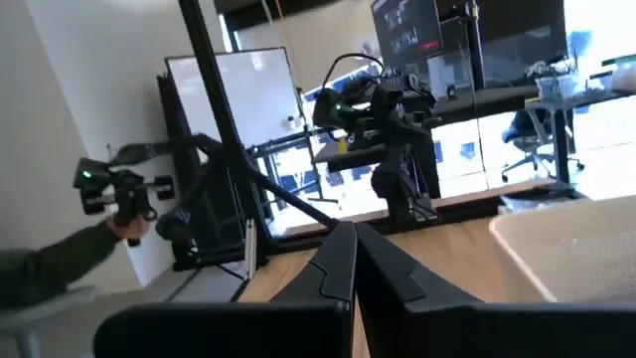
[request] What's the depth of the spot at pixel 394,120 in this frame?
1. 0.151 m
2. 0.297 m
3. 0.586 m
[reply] 3.
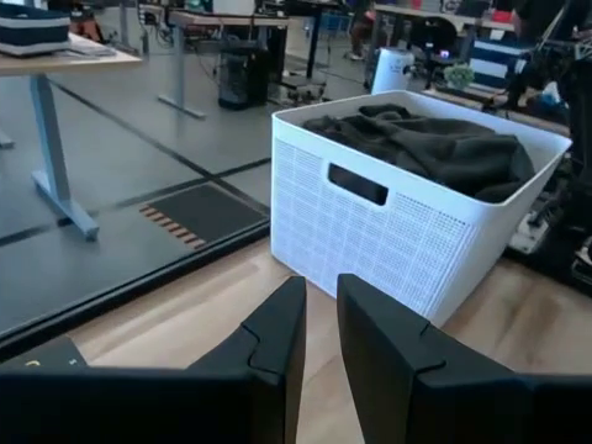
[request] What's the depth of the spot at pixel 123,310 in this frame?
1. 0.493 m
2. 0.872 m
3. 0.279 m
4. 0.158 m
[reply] 1.
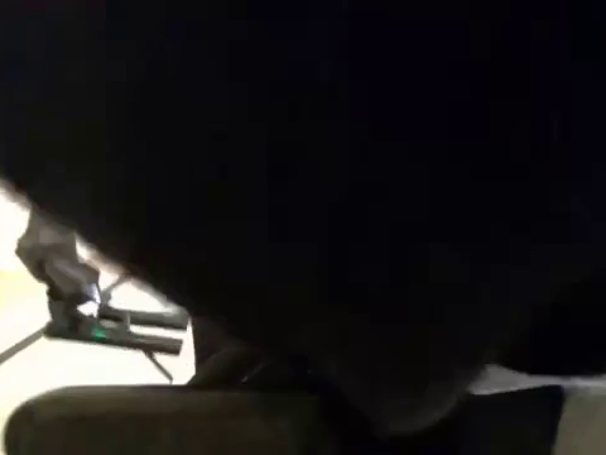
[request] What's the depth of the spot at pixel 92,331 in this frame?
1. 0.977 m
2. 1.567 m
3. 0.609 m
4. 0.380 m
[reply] 3.
